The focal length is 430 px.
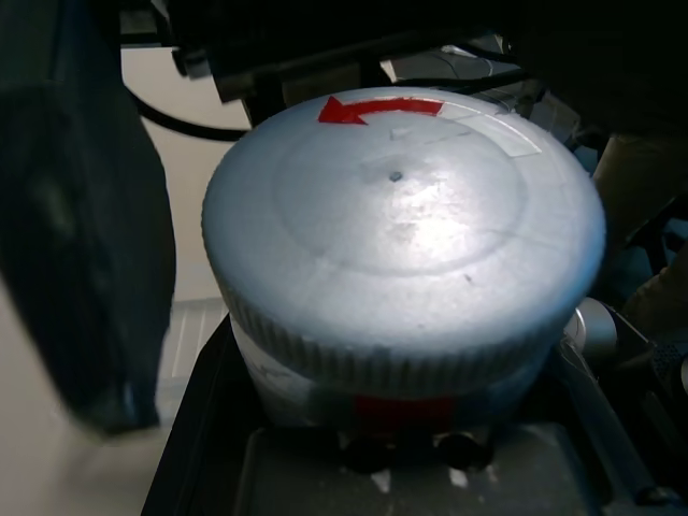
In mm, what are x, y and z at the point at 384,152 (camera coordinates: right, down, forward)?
(6, -18, 70)

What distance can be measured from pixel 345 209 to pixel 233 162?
2.2 centimetres

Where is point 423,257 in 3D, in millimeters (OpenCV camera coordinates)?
(10, 0, 56)

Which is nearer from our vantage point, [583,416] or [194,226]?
[583,416]

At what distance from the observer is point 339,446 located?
0.204 feet

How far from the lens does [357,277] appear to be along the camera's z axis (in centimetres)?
5.4

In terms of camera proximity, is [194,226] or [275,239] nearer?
[275,239]

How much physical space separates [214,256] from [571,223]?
0.052 metres

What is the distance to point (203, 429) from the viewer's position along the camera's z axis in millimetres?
74

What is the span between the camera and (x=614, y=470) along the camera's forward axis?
64 millimetres

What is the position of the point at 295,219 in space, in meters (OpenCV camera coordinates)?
(-0.007, -0.006, 0.061)

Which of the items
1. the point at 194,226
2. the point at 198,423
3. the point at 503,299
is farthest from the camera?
the point at 194,226

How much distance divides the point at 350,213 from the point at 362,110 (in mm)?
27

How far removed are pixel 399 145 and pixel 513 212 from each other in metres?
0.022

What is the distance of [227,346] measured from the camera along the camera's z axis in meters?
0.094

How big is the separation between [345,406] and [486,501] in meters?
0.022

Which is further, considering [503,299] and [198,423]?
[198,423]

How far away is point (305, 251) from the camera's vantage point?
0.188 ft

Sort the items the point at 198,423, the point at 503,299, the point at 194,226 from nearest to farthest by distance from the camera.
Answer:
the point at 503,299, the point at 198,423, the point at 194,226

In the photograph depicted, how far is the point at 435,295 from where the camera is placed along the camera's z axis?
5.3 centimetres

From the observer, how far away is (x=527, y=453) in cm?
5.9

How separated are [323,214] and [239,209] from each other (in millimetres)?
13

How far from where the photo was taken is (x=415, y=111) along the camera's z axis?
0.077m
